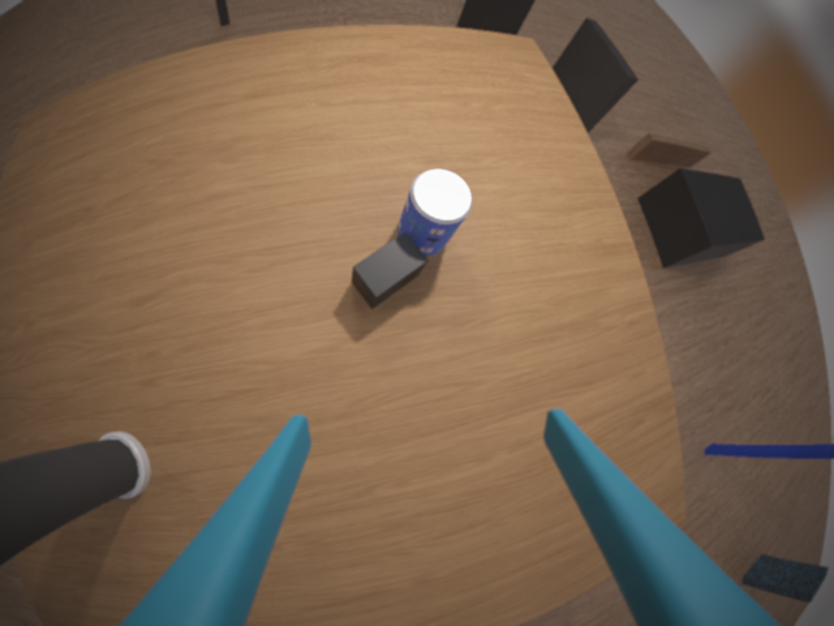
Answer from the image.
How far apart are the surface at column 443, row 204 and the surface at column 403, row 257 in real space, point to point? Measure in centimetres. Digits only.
8
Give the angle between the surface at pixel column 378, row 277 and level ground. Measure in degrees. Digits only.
0
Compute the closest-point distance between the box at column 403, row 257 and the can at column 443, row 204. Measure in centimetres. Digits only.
1
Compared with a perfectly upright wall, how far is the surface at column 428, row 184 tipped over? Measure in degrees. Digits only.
90
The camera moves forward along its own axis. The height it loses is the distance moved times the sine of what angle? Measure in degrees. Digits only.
73
